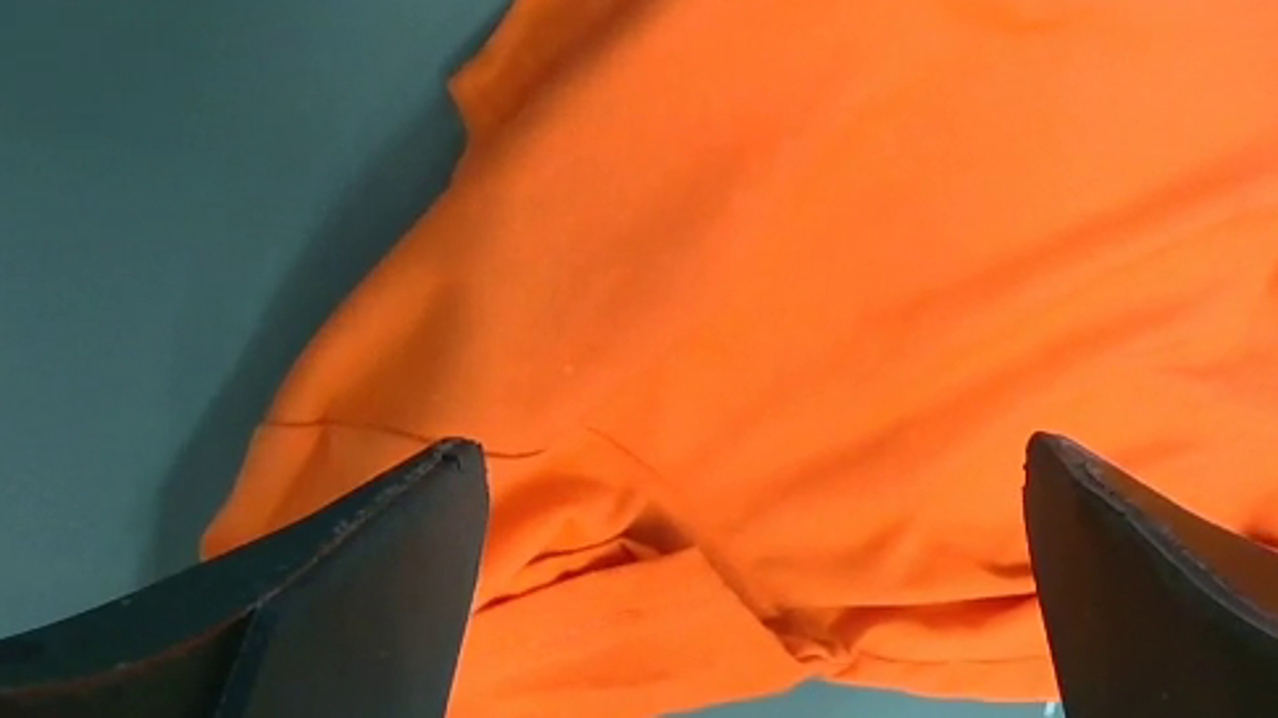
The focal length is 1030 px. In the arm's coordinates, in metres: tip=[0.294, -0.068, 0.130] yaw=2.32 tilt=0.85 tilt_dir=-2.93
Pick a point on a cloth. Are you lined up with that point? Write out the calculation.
Cloth: at (979, 72)
Going straight down, the gripper lands at: (560, 358)
Offset right in the image ≈ 0.133 m
Offset up in the image ≈ 0.066 m
Image right, in the arm's axes = (cos(yaw), sin(yaw)) = (cos(2.32), sin(2.32)) = (-0.681, 0.732)
Image up, in the arm's axes = (-sin(yaw), cos(yaw)) = (-0.732, -0.681)
Move = offset right × image right + offset up × image up = 0.133 × (-0.681, 0.732) + 0.066 × (-0.732, -0.681) = (-0.139, 0.052) m
Goal = tip + move = (0.294, -0.068) + (-0.139, 0.052) = (0.155, -0.016) m
Distance to move = √((-0.139)² + 0.052²) = 0.148 m
Lined up (within 0.02 m)? 0.148 ≥ 0.02, so no
